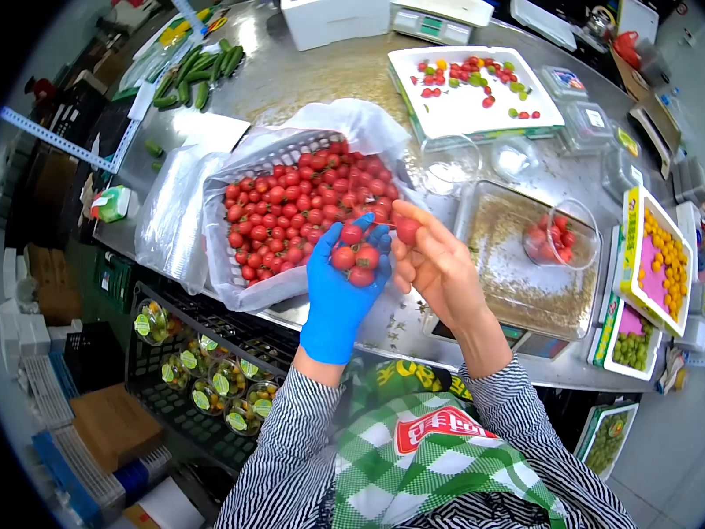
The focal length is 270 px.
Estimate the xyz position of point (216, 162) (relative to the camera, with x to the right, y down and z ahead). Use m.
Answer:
(-0.305, -0.221, 0.511)

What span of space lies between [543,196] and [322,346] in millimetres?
620

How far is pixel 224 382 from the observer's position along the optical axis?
0.591 m

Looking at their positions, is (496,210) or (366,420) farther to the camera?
(496,210)

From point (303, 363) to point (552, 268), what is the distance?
466 mm

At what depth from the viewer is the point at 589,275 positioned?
0.397 metres

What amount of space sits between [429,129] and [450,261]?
38.5cm

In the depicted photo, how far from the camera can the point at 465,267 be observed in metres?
0.234

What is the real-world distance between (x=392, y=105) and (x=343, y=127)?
0.280 metres

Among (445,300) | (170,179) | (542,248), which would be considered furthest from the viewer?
(170,179)

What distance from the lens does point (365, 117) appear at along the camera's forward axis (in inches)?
15.74

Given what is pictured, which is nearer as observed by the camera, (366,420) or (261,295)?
(366,420)

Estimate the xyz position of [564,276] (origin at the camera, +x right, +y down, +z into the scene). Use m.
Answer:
(0.414, 0.022, 0.410)

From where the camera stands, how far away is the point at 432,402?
0.320 m

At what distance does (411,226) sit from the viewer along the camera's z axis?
10.09 inches

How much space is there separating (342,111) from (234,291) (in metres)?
0.338

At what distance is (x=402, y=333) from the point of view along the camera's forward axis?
52.8 centimetres

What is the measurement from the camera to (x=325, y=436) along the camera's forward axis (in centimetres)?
29.6

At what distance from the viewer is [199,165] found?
1.649ft

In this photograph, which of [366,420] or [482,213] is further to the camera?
[482,213]

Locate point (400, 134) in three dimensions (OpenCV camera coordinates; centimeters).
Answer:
(7.9, -22.3, 42.1)

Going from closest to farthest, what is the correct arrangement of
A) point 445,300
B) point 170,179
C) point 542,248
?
point 445,300 → point 542,248 → point 170,179

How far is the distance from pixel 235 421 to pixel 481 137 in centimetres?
93.7
